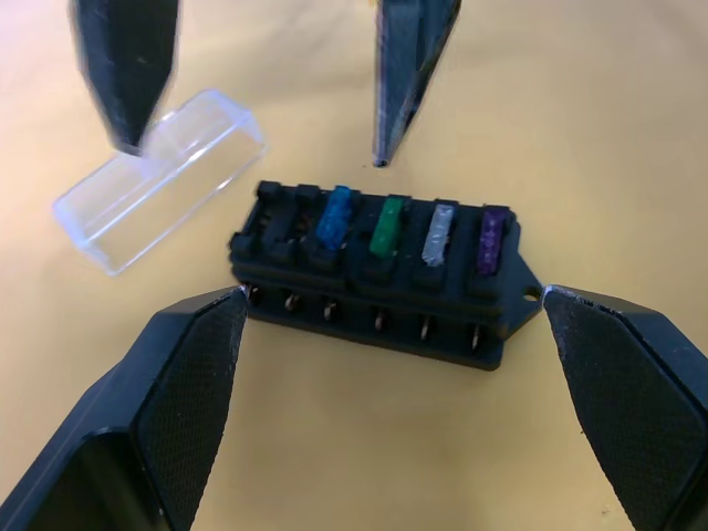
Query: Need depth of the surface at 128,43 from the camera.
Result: ~106 mm
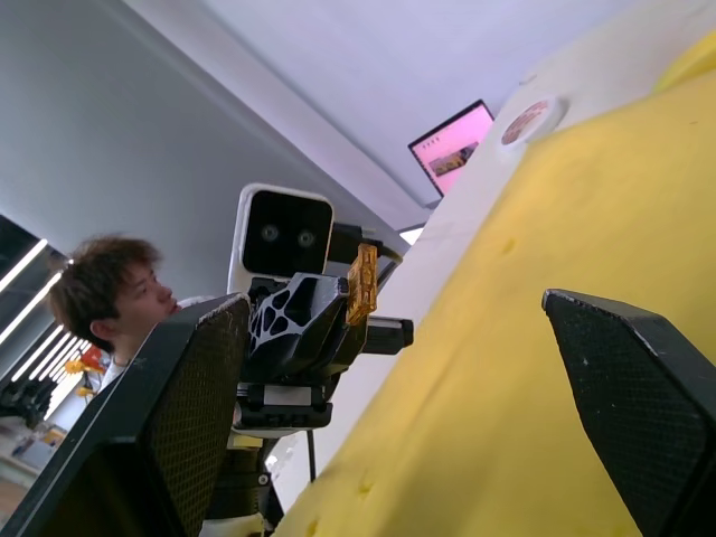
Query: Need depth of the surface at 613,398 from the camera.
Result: ~77 mm
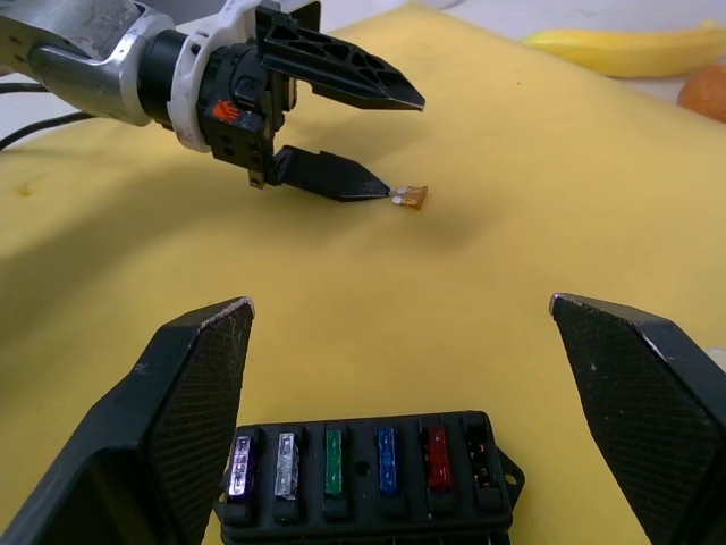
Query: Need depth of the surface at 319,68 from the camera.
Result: ~188 mm
